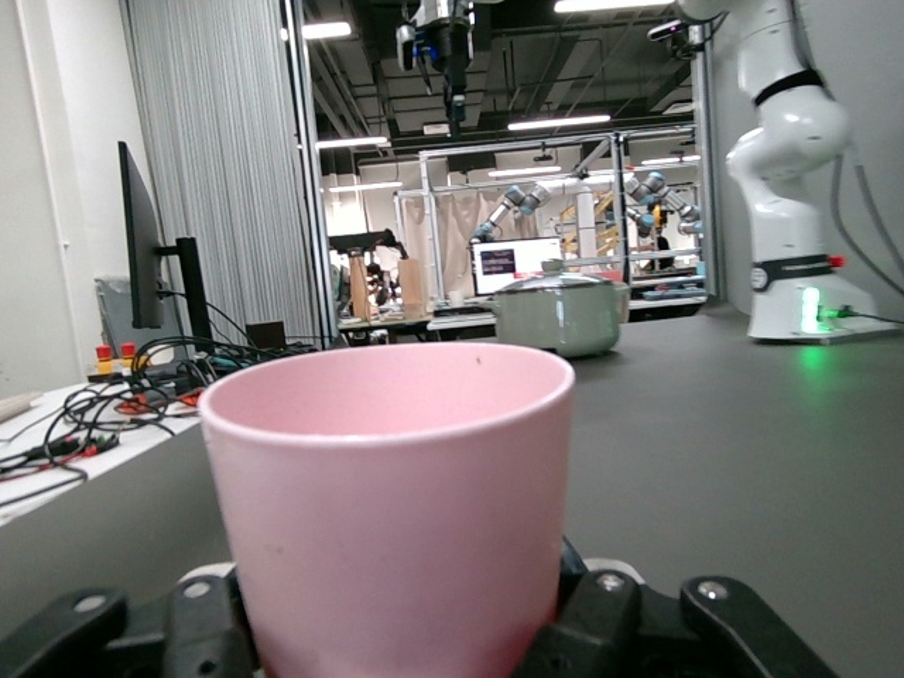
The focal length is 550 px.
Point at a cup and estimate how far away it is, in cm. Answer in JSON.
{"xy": [390, 509], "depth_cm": 7.8}
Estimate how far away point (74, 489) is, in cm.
52.2
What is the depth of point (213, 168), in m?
2.713
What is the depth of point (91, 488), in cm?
52.2
